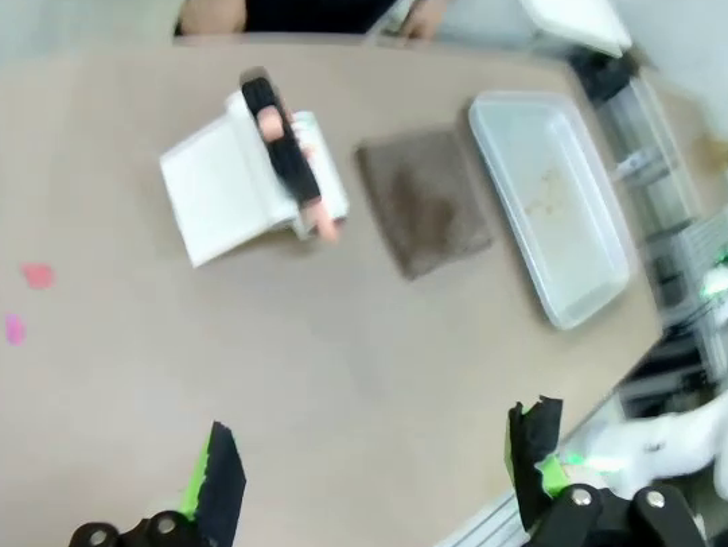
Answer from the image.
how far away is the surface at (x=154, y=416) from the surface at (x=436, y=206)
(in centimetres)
39.1 cm.
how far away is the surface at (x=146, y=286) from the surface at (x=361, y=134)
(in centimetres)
30.8 cm.
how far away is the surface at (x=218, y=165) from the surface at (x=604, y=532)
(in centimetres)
39.2 cm.
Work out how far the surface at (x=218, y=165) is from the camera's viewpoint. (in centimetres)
40.0 cm.
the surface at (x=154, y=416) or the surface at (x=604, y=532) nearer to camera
The surface at (x=604, y=532).
